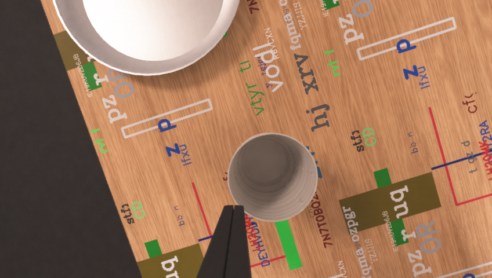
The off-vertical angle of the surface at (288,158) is 17°.
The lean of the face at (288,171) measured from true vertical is 15°.
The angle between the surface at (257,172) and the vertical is 90°.
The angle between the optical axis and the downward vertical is 3°.
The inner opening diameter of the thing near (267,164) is 7.1 centimetres.
